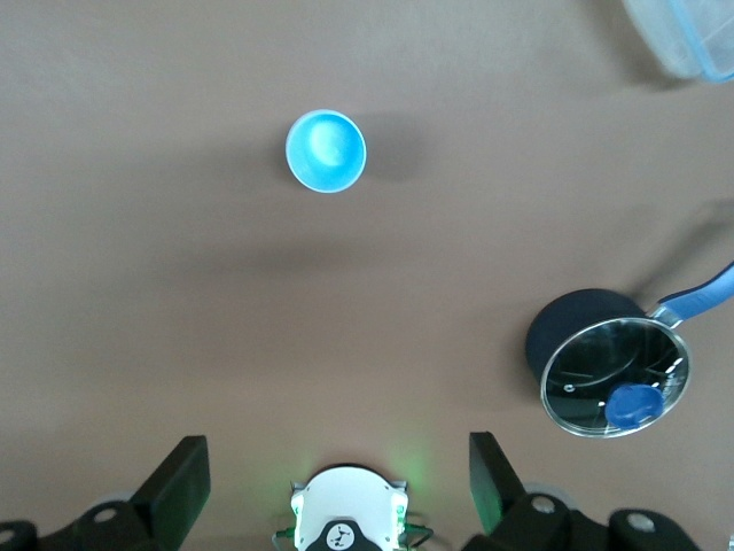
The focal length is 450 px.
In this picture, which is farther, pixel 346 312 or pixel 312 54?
pixel 346 312

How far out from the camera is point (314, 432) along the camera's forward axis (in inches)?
26.61

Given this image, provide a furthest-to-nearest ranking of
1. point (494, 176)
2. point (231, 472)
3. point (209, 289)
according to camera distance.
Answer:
point (231, 472), point (209, 289), point (494, 176)

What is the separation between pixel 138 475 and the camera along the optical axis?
0.727 meters

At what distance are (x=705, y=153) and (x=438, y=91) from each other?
0.306m

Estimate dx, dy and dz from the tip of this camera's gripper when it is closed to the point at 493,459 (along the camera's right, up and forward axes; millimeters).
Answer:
(46, 7, -37)

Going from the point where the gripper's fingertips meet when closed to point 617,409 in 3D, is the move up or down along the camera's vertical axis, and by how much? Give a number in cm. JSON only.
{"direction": "down", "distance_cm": 8.7}

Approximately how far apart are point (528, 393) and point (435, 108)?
1.352 ft

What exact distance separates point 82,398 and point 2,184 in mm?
324

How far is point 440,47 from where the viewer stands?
0.454m

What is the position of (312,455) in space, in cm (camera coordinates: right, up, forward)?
(-9.0, -28.0, 69.6)

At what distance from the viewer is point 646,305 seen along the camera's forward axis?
57.0cm

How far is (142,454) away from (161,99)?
0.544 m

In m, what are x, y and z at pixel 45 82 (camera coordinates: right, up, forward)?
(-0.353, 0.212, 0.479)

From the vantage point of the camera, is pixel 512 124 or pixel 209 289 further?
pixel 209 289

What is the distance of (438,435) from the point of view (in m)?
0.672

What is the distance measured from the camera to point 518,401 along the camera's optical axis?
64.0 centimetres

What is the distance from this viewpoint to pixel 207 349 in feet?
2.027

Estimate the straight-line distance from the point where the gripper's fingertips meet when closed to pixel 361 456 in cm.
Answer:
57.4

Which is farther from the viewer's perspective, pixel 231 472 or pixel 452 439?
pixel 231 472

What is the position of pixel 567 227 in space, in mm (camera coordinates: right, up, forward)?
(236, 59, 530)

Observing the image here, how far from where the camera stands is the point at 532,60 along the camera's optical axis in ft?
1.495

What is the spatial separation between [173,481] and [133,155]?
0.485m

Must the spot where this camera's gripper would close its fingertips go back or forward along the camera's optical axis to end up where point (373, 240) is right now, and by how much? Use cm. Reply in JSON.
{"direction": "forward", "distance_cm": 38.1}

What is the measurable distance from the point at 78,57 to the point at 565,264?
60.0 centimetres

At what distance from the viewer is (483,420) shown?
0.657 meters

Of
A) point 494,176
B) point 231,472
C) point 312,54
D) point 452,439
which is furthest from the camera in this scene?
point 231,472
